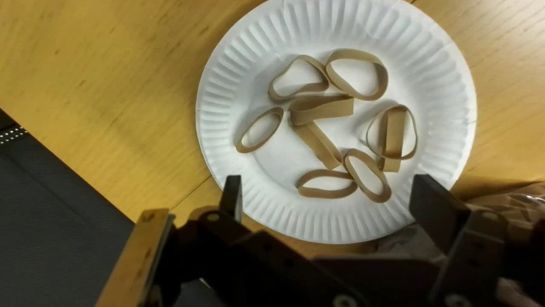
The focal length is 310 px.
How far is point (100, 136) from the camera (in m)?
0.334
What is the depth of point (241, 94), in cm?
27.5
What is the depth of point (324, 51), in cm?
24.3
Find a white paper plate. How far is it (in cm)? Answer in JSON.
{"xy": [230, 64], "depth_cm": 26.2}
